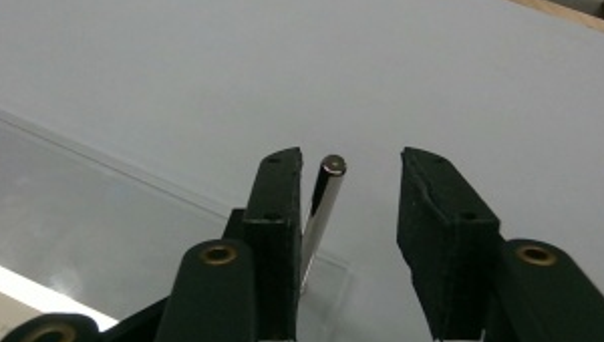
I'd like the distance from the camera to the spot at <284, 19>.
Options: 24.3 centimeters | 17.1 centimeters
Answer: 24.3 centimeters
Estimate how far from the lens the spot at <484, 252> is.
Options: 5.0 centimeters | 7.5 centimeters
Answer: 7.5 centimeters
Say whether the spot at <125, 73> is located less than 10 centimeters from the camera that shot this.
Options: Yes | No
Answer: No
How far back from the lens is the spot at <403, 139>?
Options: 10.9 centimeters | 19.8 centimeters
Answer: 19.8 centimeters
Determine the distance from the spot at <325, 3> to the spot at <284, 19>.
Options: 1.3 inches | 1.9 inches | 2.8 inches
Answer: 1.3 inches
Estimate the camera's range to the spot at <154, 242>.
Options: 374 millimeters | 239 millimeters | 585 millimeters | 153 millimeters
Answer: 153 millimeters
